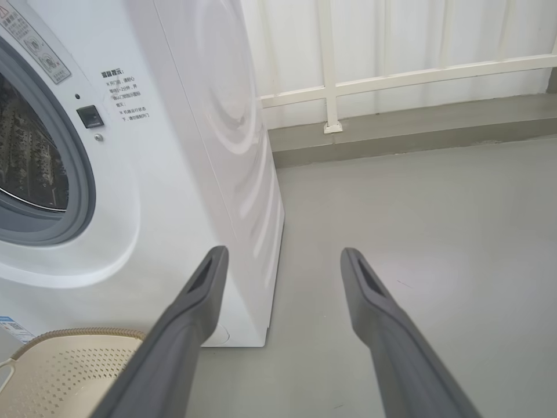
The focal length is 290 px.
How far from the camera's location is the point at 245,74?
0.529 m

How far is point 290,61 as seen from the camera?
1.027 metres

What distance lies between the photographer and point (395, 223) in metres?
0.751

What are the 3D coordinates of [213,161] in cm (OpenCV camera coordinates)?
(-8.1, -5.9, 35.8)

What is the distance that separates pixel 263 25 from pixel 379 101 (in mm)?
539

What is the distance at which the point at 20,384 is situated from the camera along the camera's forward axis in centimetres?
45.4

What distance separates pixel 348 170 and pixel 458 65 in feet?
1.689

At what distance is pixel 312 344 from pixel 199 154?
39.9 cm

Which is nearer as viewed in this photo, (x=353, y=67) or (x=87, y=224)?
(x=87, y=224)

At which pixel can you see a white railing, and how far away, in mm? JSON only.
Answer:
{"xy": [427, 75], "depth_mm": 981}

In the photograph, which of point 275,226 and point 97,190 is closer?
point 97,190

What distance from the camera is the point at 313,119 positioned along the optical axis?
117.9 cm

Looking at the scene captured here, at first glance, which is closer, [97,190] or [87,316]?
[97,190]

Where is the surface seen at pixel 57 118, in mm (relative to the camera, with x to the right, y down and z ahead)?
(-234, -96, 296)

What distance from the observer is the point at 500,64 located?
0.923 metres

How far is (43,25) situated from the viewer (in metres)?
0.239

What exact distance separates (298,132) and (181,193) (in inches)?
36.22

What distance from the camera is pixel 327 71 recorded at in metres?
0.996
